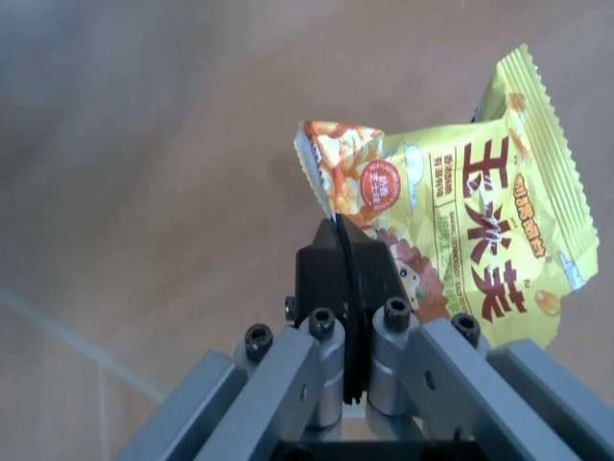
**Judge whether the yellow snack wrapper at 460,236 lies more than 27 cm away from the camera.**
No

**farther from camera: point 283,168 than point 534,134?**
Yes

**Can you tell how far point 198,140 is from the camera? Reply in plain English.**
From the viewpoint of this photo, point 198,140 is 25.0 cm away.

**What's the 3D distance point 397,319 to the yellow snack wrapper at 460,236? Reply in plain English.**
distance from point 397,319 to the yellow snack wrapper at 460,236 is roughly 6.8 cm

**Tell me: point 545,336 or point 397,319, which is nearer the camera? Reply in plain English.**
Looking at point 545,336 and point 397,319, what sits nearer the lens is point 397,319.

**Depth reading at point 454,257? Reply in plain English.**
The depth at point 454,257 is 13.9 cm.

